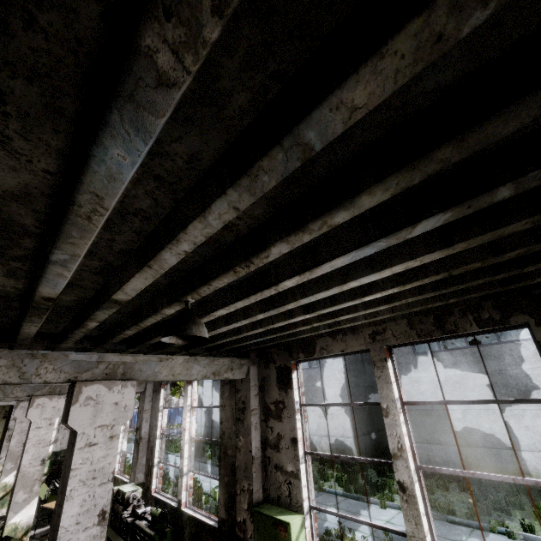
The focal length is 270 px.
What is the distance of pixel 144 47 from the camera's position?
746 mm

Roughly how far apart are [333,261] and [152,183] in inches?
52.0

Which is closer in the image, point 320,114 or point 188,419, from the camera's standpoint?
point 320,114

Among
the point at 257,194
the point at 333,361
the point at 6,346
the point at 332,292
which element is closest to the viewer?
the point at 257,194

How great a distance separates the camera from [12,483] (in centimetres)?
1097

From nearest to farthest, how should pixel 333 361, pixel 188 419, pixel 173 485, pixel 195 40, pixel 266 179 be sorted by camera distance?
pixel 195 40 < pixel 266 179 < pixel 188 419 < pixel 173 485 < pixel 333 361

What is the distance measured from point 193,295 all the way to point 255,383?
4.12 metres

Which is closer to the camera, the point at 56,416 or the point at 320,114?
the point at 320,114

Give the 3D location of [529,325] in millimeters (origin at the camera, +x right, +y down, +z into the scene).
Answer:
(2997, 636, 3157)

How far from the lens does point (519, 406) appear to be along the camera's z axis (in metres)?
10.00

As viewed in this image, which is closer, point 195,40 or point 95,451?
point 195,40

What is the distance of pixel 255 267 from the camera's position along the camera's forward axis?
2079 millimetres

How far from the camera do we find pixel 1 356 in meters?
3.51

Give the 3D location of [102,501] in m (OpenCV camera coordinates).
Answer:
(-2.25, 3.11, 3.69)

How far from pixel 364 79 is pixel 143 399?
11.5 meters

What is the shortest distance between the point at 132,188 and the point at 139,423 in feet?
35.4

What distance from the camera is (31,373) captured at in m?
3.71

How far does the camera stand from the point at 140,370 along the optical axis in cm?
460

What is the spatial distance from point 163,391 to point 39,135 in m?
10.1

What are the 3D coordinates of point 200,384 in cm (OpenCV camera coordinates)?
(-670, 1090, 2620)

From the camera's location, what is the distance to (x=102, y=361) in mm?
4245

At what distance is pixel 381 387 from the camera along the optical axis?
4.10 m

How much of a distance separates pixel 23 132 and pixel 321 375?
17.4m
